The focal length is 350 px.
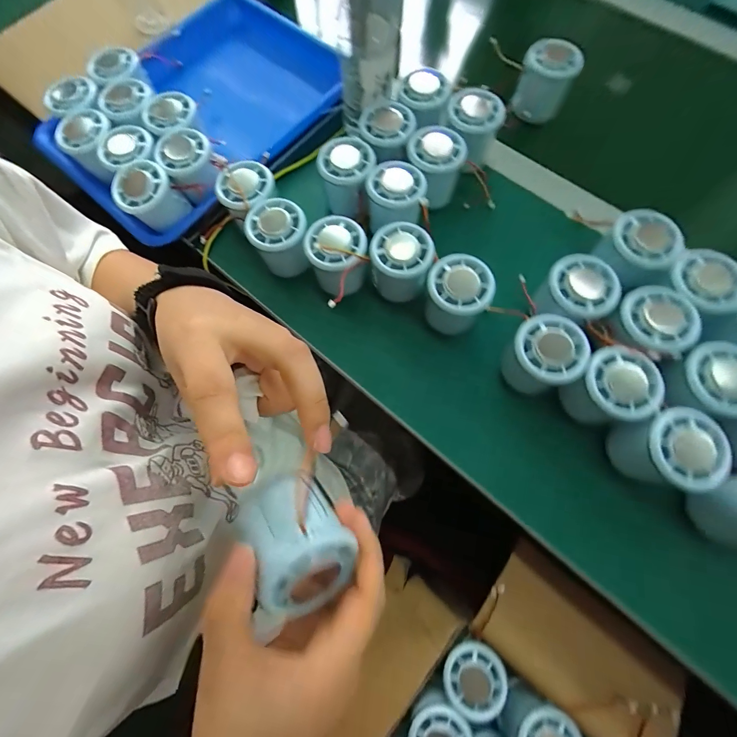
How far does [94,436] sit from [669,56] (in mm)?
795

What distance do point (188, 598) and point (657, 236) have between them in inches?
18.13

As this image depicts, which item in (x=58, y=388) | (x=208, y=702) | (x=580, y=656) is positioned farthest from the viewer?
(x=580, y=656)

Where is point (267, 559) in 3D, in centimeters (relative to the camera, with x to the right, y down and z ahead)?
(-5.2, 9.8, 18.0)

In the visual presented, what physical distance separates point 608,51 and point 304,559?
0.724 m

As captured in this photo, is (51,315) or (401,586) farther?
(401,586)

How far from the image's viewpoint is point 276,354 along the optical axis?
165 mm

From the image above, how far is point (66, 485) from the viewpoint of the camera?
0.165 m

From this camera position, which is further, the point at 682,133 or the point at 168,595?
the point at 682,133

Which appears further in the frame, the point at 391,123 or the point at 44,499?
the point at 391,123

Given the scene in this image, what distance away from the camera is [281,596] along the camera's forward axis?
0.182m

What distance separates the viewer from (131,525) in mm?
180

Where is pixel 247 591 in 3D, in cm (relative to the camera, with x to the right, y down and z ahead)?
(-6.1, 11.2, 17.6)

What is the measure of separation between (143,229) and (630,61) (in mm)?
692

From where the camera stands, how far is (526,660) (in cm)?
34.4

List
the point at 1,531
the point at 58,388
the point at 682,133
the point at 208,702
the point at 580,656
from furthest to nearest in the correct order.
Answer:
the point at 682,133
the point at 580,656
the point at 58,388
the point at 208,702
the point at 1,531

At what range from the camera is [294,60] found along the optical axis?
1.481 ft

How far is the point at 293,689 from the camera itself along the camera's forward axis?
0.529 feet

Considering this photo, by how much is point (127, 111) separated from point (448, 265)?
1.284ft

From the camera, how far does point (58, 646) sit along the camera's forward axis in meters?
0.141

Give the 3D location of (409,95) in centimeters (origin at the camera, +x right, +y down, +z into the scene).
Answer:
(4.4, -28.8, 37.0)

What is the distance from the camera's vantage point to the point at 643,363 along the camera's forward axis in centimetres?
28.0

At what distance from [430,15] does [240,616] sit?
1.161m
